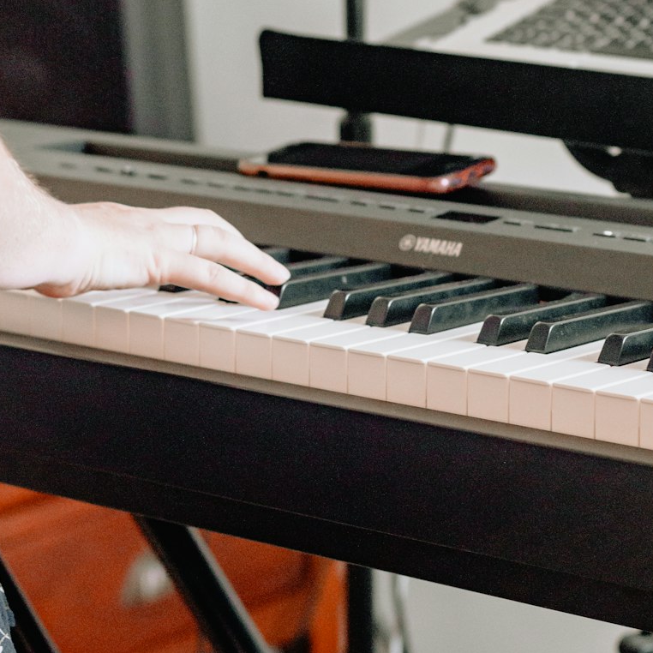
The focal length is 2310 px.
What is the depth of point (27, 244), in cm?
115.0
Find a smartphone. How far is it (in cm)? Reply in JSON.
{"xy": [369, 165], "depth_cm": 140.2}
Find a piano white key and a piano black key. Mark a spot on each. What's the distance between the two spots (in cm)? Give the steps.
Piano white key: at (500, 375), depth ≈ 114.6 cm
Piano black key: at (371, 293), depth ≈ 125.6 cm
Offset across the image ≈ 6.9 cm
Depth offset = 125.6 - 114.6 = 11.0 cm
Straight-line distance = sqrt(offset across the image^2 + depth offset^2) = sqrt(6.9^2 + 11.0^2) = 13.0 cm
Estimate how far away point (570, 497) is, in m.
1.122
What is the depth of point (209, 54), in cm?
216.3
